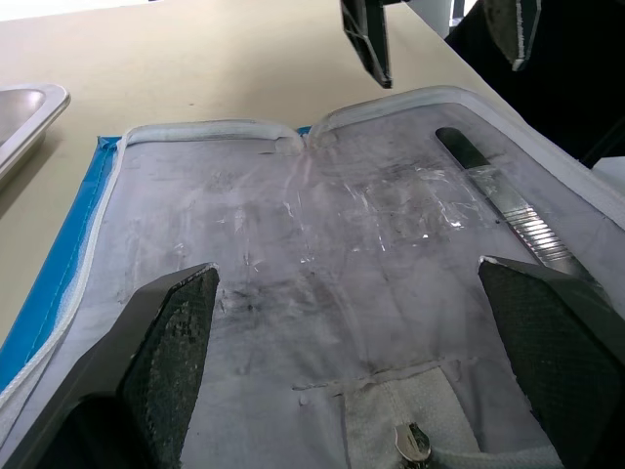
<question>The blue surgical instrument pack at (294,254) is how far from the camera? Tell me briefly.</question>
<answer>Close to 11.7 centimetres.</answer>
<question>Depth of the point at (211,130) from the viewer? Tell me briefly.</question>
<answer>17.9 centimetres or so.</answer>
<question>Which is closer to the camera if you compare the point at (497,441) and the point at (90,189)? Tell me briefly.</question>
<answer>The point at (497,441).</answer>
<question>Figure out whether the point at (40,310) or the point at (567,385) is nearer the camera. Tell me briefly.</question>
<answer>Pretty sure it's the point at (567,385).</answer>
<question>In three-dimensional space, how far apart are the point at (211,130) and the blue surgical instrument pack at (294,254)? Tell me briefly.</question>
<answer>They're about 9.3 centimetres apart.</answer>
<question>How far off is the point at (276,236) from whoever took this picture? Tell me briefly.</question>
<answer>It's about 12.3 centimetres away.</answer>
